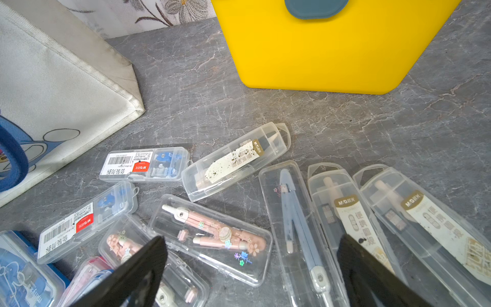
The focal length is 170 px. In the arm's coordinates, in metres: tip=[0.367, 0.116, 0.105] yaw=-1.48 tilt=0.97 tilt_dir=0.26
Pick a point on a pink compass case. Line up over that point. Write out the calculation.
Pink compass case: at (213, 239)
Spot straight below the gripper: (271, 248)
Offset right in the picture: about -0.061 m
Offset up in the picture: about 0.008 m
Picture right, in the arm's axes = (cos(yaw), sin(yaw)) = (cos(-1.48), sin(-1.48)) = (0.091, -0.996)
Picture up, in the arm's axes = (-sin(yaw), cos(yaw)) = (0.996, 0.091)
Move = offset right * picture right + offset up * picture up = -0.061 * (0.091, -0.996) + 0.008 * (0.996, 0.091) = (0.002, 0.061) m
New position = tip + move = (0.367, 0.116) + (0.002, 0.061) = (0.369, 0.177) m
Distance to move = sqrt(0.002^2 + 0.061^2) = 0.061 m
Lined up to begin with (within 0.02 m)? 0.061 >= 0.02, so no
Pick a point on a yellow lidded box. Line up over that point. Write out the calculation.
Yellow lidded box: at (332, 48)
Spot straight below the gripper: (271, 248)
Offset right in the picture: about 0.078 m
Offset up in the picture: about 0.163 m
Picture right, in the arm's axes = (cos(yaw), sin(yaw)) = (cos(-1.48), sin(-1.48)) = (0.091, -0.996)
Picture up, in the arm's axes = (-sin(yaw), cos(yaw)) = (0.996, 0.091)
Move = offset right * picture right + offset up * picture up = 0.078 * (0.091, -0.996) + 0.163 * (0.996, 0.091) = (0.169, -0.063) m
New position = tip + move = (0.367, 0.116) + (0.169, -0.063) = (0.536, 0.053) m
Distance to move = sqrt(0.169^2 + (-0.063)^2) = 0.180 m
Lined up to begin with (within 0.02 m)? 0.180 >= 0.02, so no
